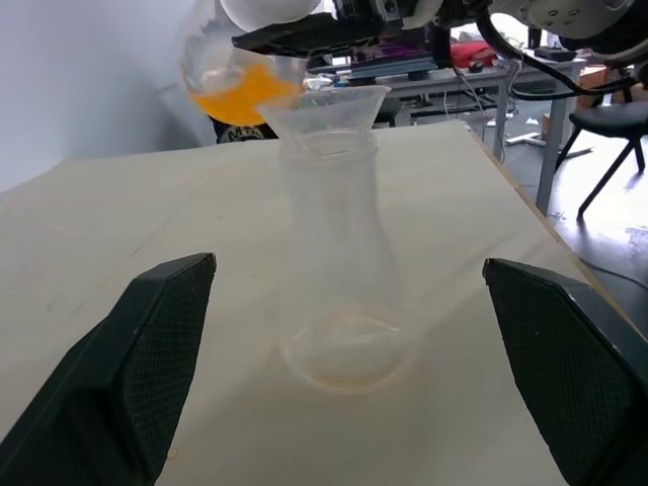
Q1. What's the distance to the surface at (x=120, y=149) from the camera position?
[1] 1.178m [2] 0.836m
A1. 2

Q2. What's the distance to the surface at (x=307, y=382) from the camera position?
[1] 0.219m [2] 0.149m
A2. 1

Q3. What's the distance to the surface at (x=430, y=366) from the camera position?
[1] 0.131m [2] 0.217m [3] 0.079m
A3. 2

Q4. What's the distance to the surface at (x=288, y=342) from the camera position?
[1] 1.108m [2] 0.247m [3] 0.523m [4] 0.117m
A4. 2

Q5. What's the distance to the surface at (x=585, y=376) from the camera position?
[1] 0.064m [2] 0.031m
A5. 1

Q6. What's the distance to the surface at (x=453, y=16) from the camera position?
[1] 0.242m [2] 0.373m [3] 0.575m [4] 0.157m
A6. 1

